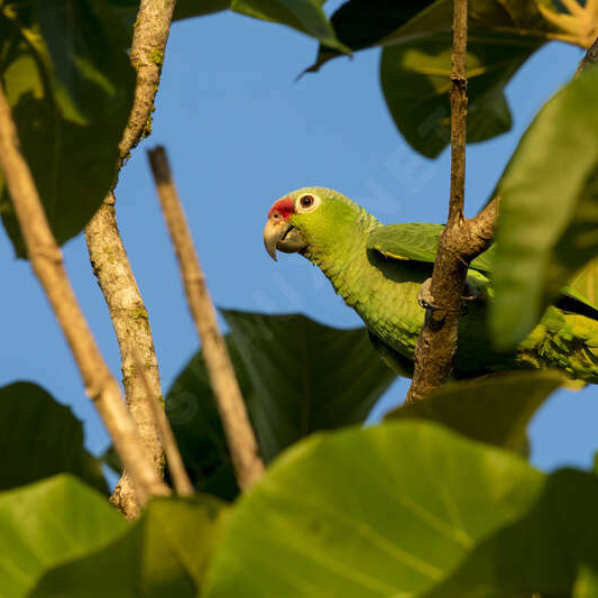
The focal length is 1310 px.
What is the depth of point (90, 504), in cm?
93.0
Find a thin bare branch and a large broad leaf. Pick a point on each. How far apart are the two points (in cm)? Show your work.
Thin bare branch: at (209, 328), depth ≈ 89.2 cm
Large broad leaf: at (367, 513), depth ≈ 88.4 cm
Offset across the image ≈ 16.5 cm
Depth offset = 89.2 − 88.4 = 0.8 cm
Distance = √(offset across the image² + depth offset²) = √(16.5² + 0.8²) = 16.5 cm
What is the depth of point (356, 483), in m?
0.879
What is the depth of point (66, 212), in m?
1.108
